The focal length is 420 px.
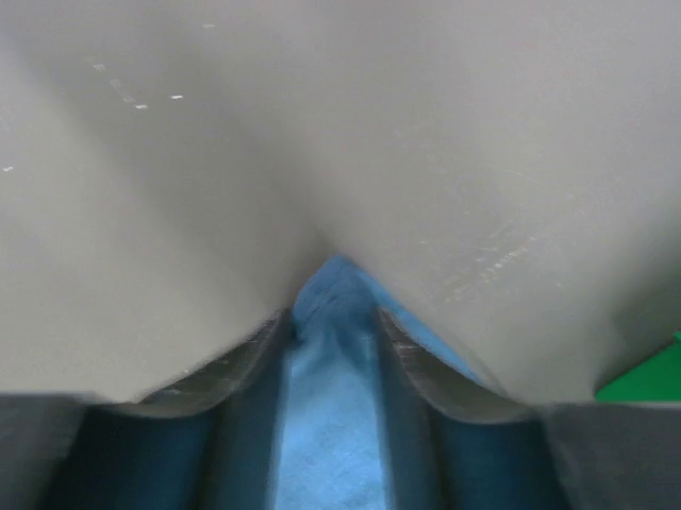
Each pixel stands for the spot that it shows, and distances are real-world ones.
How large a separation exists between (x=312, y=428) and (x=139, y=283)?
3.27 inches

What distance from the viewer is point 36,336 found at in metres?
0.15

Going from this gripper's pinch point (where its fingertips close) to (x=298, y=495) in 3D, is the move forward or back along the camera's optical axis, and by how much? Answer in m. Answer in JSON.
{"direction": "forward", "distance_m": 0.022}

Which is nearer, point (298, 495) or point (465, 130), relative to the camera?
point (465, 130)

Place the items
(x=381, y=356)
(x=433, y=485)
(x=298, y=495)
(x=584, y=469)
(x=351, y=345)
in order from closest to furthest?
(x=584, y=469) → (x=433, y=485) → (x=381, y=356) → (x=351, y=345) → (x=298, y=495)

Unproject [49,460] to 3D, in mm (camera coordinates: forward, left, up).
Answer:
(31, 22, -15)

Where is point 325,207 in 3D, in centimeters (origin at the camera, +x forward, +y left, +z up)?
(14.1, 0.5, 1.7)

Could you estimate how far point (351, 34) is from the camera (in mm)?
127

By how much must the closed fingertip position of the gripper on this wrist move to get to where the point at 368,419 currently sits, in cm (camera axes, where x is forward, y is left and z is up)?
(0.8, -1.4, -4.1)

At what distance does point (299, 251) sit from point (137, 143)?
0.06 metres

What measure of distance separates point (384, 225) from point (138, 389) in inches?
4.37

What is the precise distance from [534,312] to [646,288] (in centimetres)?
4.2

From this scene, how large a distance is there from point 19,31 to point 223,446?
13.9cm

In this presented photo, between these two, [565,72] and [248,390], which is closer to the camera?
[248,390]

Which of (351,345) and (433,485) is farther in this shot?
(351,345)

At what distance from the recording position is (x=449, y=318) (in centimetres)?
15.2

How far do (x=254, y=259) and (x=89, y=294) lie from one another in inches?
2.39

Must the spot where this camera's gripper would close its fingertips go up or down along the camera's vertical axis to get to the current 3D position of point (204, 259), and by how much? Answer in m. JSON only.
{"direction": "up", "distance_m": 0.020}

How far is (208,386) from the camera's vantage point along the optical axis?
8.0cm

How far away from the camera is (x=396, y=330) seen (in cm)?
11.9

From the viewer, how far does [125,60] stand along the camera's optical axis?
0.418ft

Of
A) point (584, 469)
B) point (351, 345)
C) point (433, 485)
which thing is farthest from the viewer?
point (351, 345)

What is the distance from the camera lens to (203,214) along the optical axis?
14.0 centimetres

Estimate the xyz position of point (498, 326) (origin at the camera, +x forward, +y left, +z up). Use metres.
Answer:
(0.154, -0.058, -0.025)

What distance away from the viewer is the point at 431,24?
5.00 inches

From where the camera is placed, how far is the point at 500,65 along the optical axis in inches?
5.14

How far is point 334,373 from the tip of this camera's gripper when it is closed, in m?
0.02
